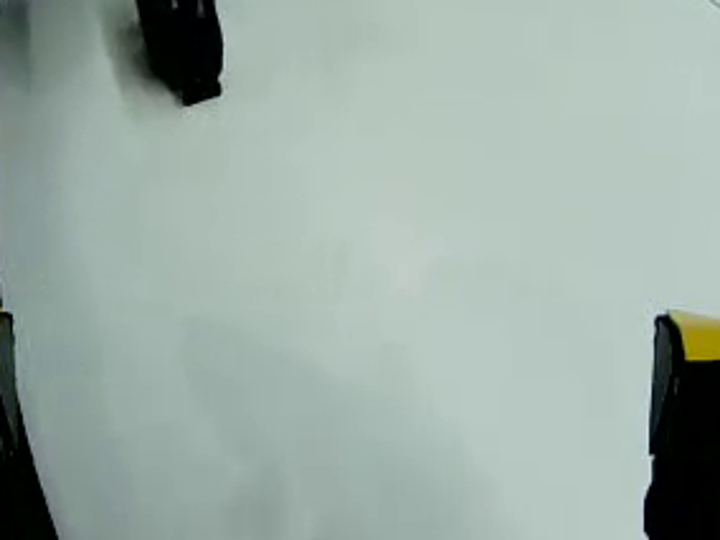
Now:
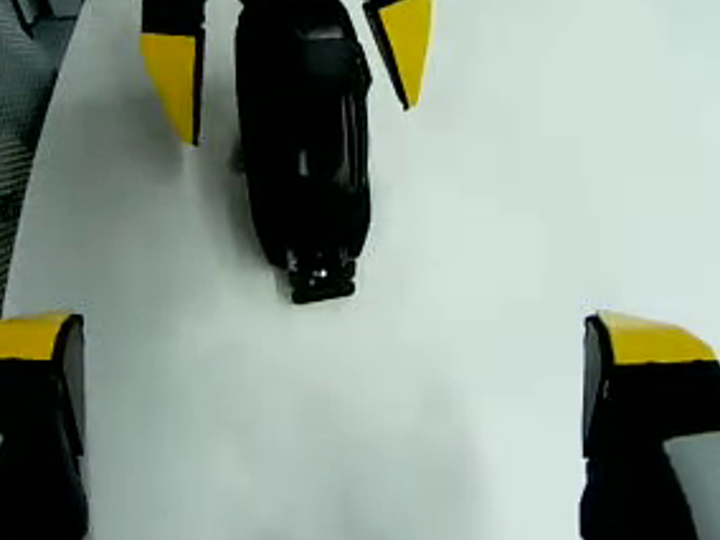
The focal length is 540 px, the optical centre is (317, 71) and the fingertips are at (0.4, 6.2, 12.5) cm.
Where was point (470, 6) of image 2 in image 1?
out of view
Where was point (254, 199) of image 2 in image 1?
[148, 46]
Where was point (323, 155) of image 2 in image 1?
out of view
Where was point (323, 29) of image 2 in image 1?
out of view
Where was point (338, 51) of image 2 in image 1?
out of view
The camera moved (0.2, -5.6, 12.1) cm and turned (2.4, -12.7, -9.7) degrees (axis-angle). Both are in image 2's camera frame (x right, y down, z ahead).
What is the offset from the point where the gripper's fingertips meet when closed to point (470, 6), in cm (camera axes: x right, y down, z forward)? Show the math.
Match in image 1: out of view, so can't triangulate
Estimated depth ≈ 34.7 cm
Right of the camera ≈ 10.1 cm
Down from the camera ≈ -4.3 cm
Offset = (right, down, depth) - fingertips = (10.1, -4.3, 34.7) - (0.4, 6.2, 12.5) = (9.7, -10.5, 22.2) cm
Between the fingers? no
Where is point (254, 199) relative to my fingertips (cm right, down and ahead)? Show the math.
Match in image 1: (148, 46)
Lens distortion: small
Without the rotation = (148, 46) rotated by (-2.4, 12.7, 9.7) degrees = (277, 52)
Parallax in y = 52 - 199 = -147 px
Pixels from centre = 52 - 71 = -19 px
Depth = (focal length · move down - pixels from centre · move ahead) / parallax = (540 · (-5.6) - (-19) · 12.1) / (-147) = (-3024 - (-229.9)) / (-147) = -2794.1 / (-147) = 19.0 cm
Right of the camera = (x - centre x) · depth / focal length = (254 - 317) · 19.0 / 540 = -2.2 cm
Down from the camera = (y - centre y) · depth / focal length = (199 - 71) · 19.0 / 540 = 4.5 cm
Offset = (right, down, depth) - fingertips = (-2.2, 4.5, 19.0) - (0.4, 6.2, 12.5) = (-2.6, -1.7, 6.5) cm
Between the fingers? no
